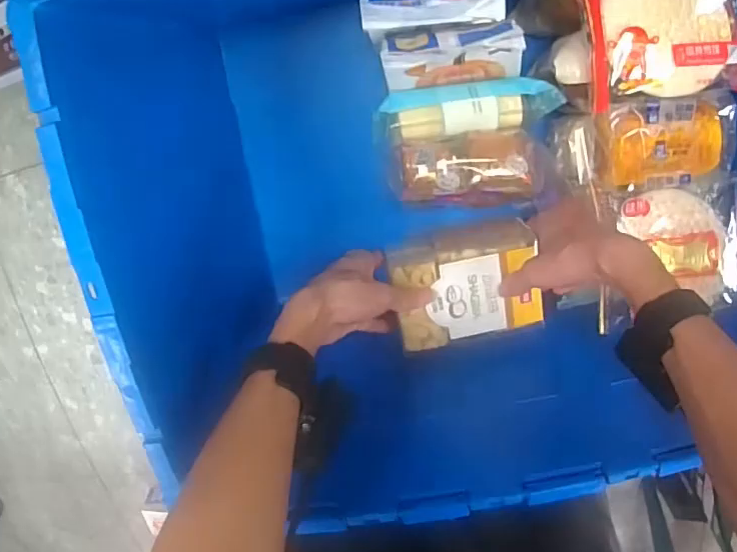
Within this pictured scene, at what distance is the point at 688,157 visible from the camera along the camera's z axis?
505mm

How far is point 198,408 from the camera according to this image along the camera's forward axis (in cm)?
48.0

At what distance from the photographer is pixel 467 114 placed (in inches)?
20.39

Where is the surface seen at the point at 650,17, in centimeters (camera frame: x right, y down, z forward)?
(23.2, -21.4, 44.0)

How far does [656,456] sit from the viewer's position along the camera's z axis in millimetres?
401

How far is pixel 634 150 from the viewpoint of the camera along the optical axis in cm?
50.6

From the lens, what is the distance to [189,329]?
19.72 inches

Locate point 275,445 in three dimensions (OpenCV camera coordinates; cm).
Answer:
(-5.6, 10.2, 35.8)

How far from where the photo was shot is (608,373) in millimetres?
512

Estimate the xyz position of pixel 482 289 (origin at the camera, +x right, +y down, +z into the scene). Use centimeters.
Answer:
(9.9, 1.2, 53.4)

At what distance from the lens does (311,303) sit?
43.9 cm

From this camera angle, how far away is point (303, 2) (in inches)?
24.87

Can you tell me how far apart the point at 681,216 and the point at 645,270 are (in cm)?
18.9
